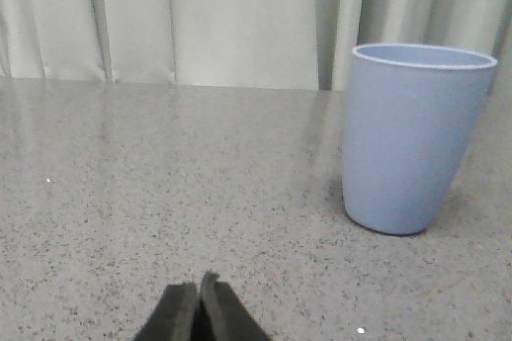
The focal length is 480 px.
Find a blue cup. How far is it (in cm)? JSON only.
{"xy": [416, 96], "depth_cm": 25.5}
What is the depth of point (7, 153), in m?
0.421
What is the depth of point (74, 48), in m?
0.654
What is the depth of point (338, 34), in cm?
64.1
